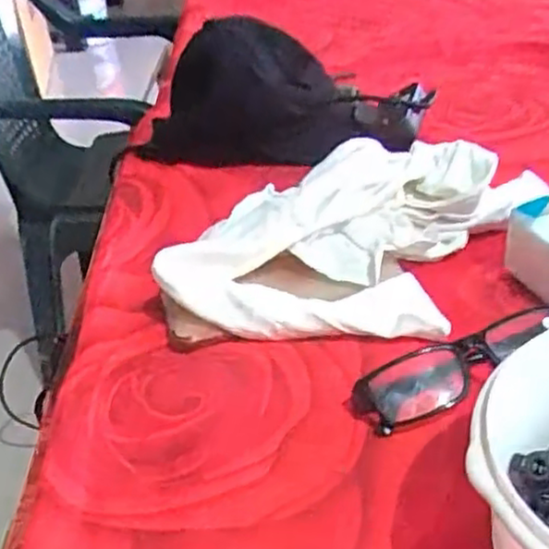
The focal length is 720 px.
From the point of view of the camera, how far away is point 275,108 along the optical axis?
27.60 inches

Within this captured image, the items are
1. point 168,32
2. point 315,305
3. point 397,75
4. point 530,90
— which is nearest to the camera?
point 315,305

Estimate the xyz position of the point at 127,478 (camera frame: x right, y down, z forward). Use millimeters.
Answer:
(-76, 105, 372)

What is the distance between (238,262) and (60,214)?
2.183 feet

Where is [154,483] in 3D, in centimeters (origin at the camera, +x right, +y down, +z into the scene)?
(-6.1, 10.6, 36.4)

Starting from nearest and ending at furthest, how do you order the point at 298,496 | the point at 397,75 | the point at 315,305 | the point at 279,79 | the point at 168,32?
the point at 298,496
the point at 315,305
the point at 279,79
the point at 397,75
the point at 168,32

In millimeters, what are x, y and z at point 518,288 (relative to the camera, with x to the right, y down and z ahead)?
(165, 10, 479)

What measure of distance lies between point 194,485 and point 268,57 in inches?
17.94

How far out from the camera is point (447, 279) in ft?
1.670

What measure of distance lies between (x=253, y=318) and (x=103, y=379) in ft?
0.323

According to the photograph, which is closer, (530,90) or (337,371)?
(337,371)

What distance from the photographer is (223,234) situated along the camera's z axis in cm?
50.1

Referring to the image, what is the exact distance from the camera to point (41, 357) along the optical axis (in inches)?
46.50

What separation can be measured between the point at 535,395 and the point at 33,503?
25.3 cm

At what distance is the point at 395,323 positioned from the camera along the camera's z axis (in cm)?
44.1

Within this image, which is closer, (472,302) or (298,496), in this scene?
(298,496)

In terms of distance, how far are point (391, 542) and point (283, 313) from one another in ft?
0.578

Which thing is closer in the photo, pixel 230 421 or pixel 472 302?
pixel 230 421

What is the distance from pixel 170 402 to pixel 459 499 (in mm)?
174

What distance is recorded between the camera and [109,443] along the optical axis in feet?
1.298

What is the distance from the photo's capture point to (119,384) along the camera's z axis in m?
0.436

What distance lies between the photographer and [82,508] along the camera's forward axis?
1.172 ft

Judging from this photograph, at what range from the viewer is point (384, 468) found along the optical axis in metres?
0.361
